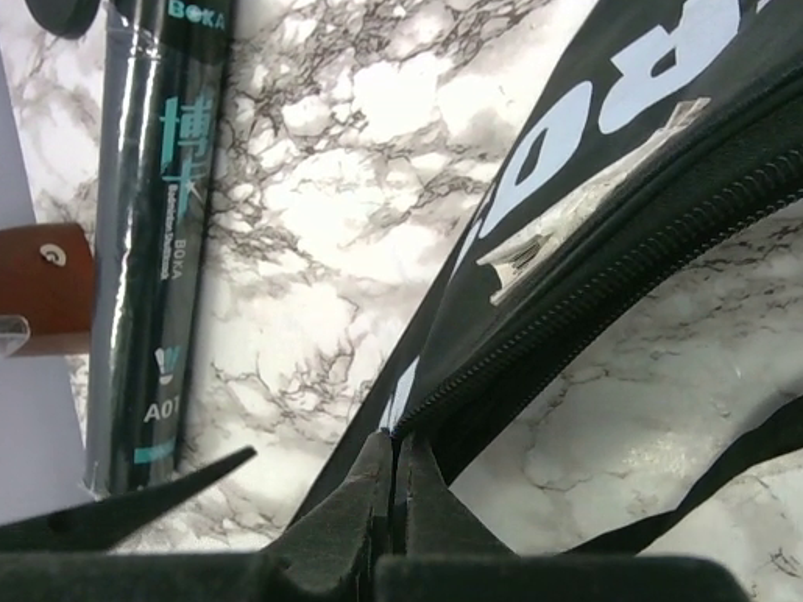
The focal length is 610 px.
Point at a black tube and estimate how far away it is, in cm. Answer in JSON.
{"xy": [167, 39], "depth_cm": 34.6}
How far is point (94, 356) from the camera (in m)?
0.441
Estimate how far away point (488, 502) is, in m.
0.338
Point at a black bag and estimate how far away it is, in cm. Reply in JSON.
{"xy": [794, 97], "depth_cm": 9.0}
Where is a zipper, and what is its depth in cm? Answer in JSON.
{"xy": [753, 195], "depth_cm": 9.4}
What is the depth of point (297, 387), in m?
0.412
